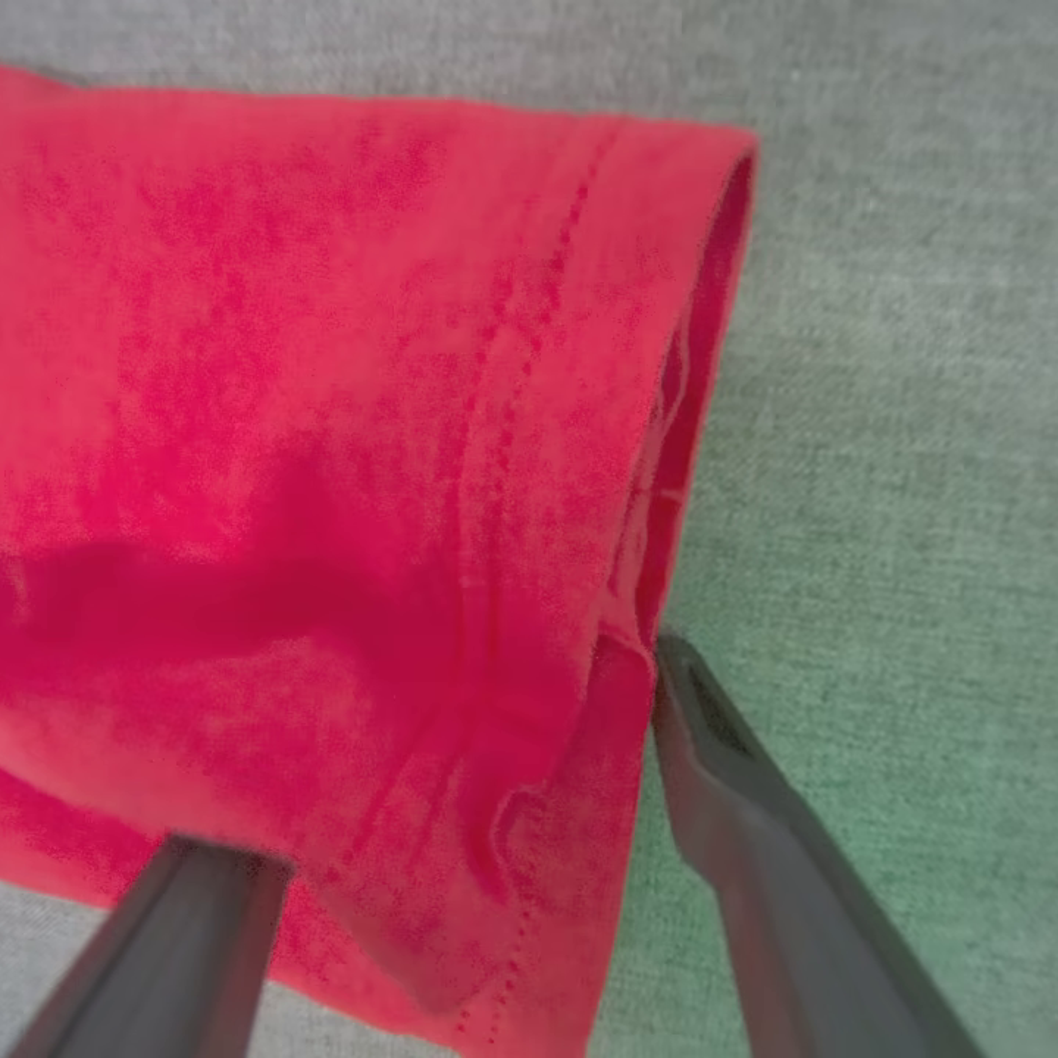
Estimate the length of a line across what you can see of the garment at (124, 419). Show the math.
Actual size ≈ 11.8 cm
Edge pixels: (78, 900), (156, 91)
Size in the image = √((156 − 78)² + (900 − 91)²) = 813 px
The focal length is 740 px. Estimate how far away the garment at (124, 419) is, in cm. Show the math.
Distance from the camera = focal length × actual size / size in the image = 740 × 11.8 / 813 = 10.7 cm
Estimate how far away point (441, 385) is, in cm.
8.4
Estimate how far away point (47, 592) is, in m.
0.106
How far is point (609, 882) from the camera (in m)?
0.097
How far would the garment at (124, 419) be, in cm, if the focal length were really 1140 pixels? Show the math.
Distance from the camera = focal length × actual size / size in the image = 1140 × 11.8 / 813 = 16.5 cm
